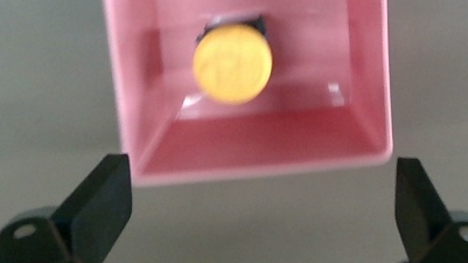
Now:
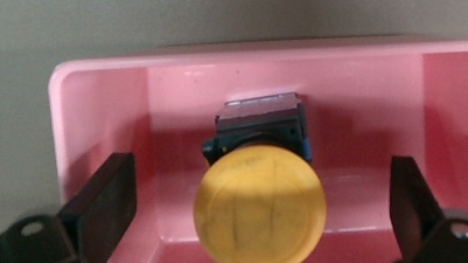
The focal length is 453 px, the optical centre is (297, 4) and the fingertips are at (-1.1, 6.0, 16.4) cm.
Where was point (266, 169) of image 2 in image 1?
[235, 37]
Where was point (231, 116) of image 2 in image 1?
[216, 23]
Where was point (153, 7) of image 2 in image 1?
out of view
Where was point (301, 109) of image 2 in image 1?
[261, 18]
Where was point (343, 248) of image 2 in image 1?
[297, 116]
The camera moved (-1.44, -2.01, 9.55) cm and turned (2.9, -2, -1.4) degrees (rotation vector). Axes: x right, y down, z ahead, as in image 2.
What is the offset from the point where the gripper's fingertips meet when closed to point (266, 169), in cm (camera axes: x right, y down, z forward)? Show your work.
In image 1: (235, 37)
Lens distortion: small
Corrected for the turn = (235, 37) rotated by (-2.9, 2, 1.4) degrees = (250, 59)
Disparity in y = 59 - 169 = -110 px
Pixels from centre = 59 - 4 = 55 px
Depth = (focal length * move down - pixels from centre * move ahead) / disparity = (453 * (-2.01) - 55 * 9.55) / (-110) = (-910.53 - 525.25) / (-110) = -1435.78 / (-110) = 13.1 cm
Right of the camera = (x - centre x) * depth / focal length = (266 - 297) * 13.1 / 453 = -0.9 cm
Down from the camera = (y - centre y) * depth / focal length = (169 - 4) * 13.1 / 453 = 4.8 cm
From the fingertips = (right, down, depth) - fingertips = (-0.9, 4.8, 13.1) - (-1.1, 6.0, 16.4) = (0.2, -1.2, -3.3) cm
Between the fingers? maybe
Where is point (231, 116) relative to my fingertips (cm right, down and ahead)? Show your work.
In image 1: (216, 23)
Lens distortion: small
Corrected for the turn = (216, 23) rotated by (-2.9, 2, 1.4) degrees = (231, 44)
Disparity in y = 44 - 116 = -72 px
Pixels from centre = 44 - 4 = 40 px
Depth = (focal length * move down - pixels from centre * move ahead) / disparity = (453 * (-2.01) - 40 * 9.55) / (-72) = (-910.53 - 382) / (-72) = -1292.53 / (-72) = 18.0 cm
Right of the camera = (x - centre x) * depth / focal length = (231 - 297) * 18.0 / 453 = -2.6 cm
Down from the camera = (y - centre y) * depth / focal length = (116 - 4) * 18.0 / 453 = 4.5 cm
From the fingertips = (right, down, depth) - fingertips = (-2.6, 4.5, 18.0) - (-1.1, 6.0, 16.4) = (-1.5, -1.5, 1.6) cm
Between the fingers? no
